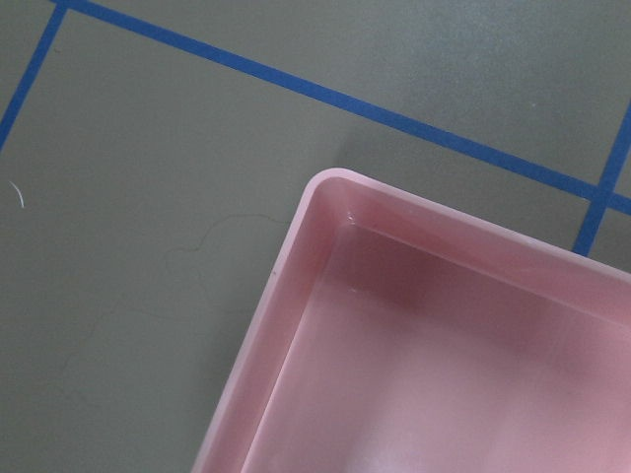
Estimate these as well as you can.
Prompt: Depth estimate for point (481, 150), please.
Response: roughly 29.9cm

Prompt: Estimate the distance between the camera and point (136, 383).
Response: roughly 31.0cm

Prompt: Tell me the distance from the viewpoint to point (560, 246).
Response: roughly 28.9cm

Prompt: From the camera, how far is point (18, 356)?
Response: roughly 32.0cm

Prompt: Distance between point (509, 103) and point (481, 150) please
Response: roughly 3.6cm

Prompt: How far is point (509, 103) from me, looking through this camera?
Response: roughly 29.9cm

Prompt: What's the distance from my viewpoint to point (95, 123)?
Response: roughly 32.8cm

